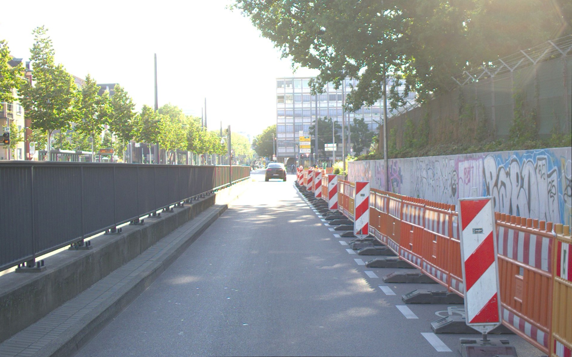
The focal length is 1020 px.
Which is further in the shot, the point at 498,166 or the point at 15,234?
the point at 498,166

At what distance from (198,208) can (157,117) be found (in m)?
46.0

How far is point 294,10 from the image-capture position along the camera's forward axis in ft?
149

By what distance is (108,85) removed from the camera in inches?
1996

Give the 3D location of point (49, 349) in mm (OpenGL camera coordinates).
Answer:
(-1793, -1323, -7797)

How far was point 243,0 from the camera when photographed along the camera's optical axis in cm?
4779

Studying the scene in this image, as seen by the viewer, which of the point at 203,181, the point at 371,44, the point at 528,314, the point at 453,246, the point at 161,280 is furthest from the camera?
the point at 371,44

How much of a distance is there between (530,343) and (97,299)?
4.47 m

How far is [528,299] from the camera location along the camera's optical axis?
8.44 meters

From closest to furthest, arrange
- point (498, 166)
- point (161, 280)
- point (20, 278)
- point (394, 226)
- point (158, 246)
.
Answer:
point (20, 278) < point (161, 280) < point (158, 246) < point (394, 226) < point (498, 166)

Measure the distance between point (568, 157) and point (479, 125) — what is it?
1645 centimetres

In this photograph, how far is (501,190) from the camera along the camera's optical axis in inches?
850

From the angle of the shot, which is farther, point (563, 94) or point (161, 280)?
point (563, 94)

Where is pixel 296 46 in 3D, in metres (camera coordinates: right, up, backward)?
(0.59, 6.12, -49.08)

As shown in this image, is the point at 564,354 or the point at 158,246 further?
the point at 158,246

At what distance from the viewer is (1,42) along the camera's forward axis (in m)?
30.8

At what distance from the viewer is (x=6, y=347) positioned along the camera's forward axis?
758 centimetres

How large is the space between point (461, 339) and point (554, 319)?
5.14 ft

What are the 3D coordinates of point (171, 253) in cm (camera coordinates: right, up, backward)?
(-181, -126, -1643)

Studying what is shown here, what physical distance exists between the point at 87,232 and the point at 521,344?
5.25 m

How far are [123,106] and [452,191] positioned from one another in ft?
117

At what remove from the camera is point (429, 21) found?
36752mm

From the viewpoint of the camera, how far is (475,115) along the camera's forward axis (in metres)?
32.4
